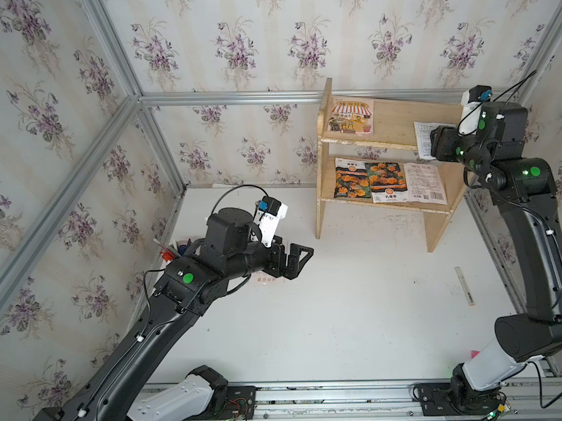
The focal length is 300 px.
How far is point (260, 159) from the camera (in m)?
1.18
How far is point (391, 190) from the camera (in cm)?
91.7
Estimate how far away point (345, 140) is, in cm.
73.7
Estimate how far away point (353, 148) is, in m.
1.15
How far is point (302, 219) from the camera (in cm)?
112.1
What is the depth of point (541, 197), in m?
0.45
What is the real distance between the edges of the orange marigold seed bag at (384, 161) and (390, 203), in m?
0.16
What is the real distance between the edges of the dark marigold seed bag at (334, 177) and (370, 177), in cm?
11.4
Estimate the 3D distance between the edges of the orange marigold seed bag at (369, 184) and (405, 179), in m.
0.12
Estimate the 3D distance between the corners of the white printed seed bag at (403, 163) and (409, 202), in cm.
15.9
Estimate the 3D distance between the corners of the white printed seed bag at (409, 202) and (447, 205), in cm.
11.2
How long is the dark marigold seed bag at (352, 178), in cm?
16.1
